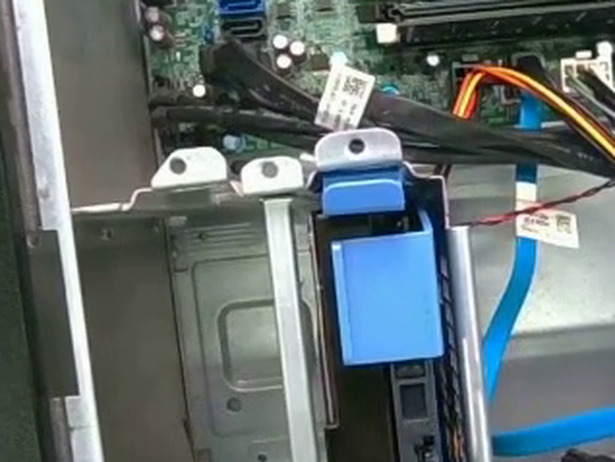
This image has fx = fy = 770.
- Out of the surface at (499, 337) and the surface at (586, 343), which is closer in?
- the surface at (499, 337)
- Need the closer of the surface at (507, 317) and the surface at (43, 153) to the camera.
- the surface at (43, 153)
- If I'm looking through this camera, how far away is the surface at (248, 72) (cm)?
- approximately 24.4 centimeters
- Which has more distance from the camera: the surface at (136, 343) or the surface at (246, 333)?
- the surface at (246, 333)
- Please give distance of the surface at (248, 72) from the surface at (43, 153). I need it in cm.
- approximately 10.3 centimeters
- how far is the surface at (136, 343) from the surface at (507, 317) in real life
I need it in cm.
- approximately 12.1 centimeters
